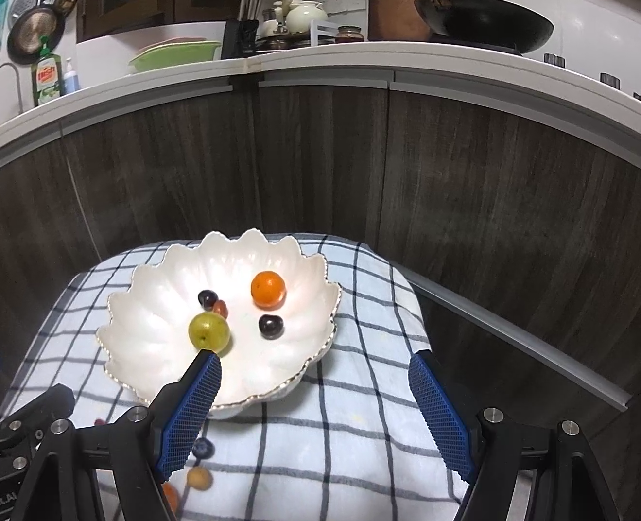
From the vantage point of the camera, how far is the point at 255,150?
0.714 m

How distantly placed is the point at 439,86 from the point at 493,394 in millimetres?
552

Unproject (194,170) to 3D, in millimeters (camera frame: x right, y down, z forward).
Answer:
(-288, -207, 622)

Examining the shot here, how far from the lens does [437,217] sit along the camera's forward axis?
44.4 centimetres

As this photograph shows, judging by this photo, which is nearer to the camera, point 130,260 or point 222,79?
point 130,260

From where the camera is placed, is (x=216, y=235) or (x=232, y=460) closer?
(x=232, y=460)

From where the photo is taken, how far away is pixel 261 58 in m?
0.527

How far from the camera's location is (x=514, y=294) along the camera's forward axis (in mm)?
392

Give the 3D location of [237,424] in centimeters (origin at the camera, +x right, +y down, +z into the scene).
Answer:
(-8.1, 16.0, 25.4)

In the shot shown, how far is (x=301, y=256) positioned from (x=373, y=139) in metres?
0.240

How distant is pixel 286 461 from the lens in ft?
0.731

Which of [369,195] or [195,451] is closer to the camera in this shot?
[195,451]

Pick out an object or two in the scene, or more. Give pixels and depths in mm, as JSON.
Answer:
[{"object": "bowl", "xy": [141, 339], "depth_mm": 314}]

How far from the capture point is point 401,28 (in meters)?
0.755

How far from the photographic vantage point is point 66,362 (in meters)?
0.284

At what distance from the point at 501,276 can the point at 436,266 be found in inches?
4.63

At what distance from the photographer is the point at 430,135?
0.393 metres

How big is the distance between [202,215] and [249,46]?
0.730m
